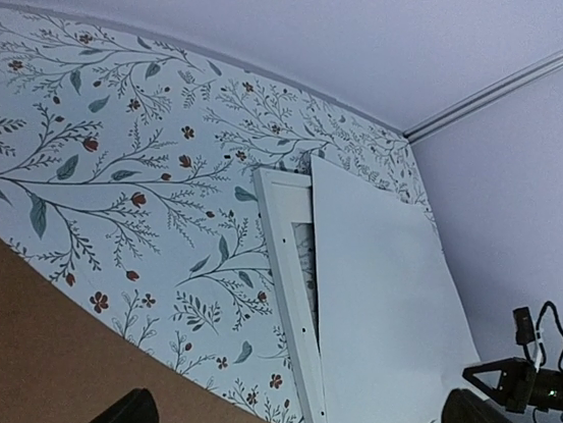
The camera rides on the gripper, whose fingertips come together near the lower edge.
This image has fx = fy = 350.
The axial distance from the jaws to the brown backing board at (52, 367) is 8.2 centimetres.
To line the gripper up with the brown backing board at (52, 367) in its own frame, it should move 19.1 centimetres to the left and 9.3 centimetres down.
